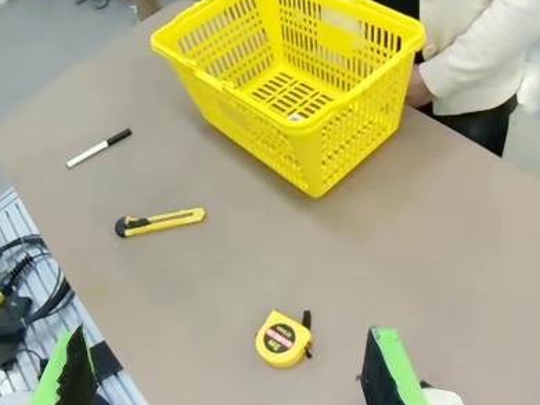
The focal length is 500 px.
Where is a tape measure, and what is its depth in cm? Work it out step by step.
Pixel: (283, 337)
Edge pixels: (258, 330), (309, 355)
Apparent span = √((309 − 258)² + (355 − 330)²) = 57 px
True span ≈ 6.9 cm
Depth = focal length × true span / apparent span = 500 × 6.9 / 57 = 60.5 cm
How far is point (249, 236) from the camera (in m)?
0.71
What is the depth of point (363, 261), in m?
0.64
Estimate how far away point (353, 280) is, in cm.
62.3
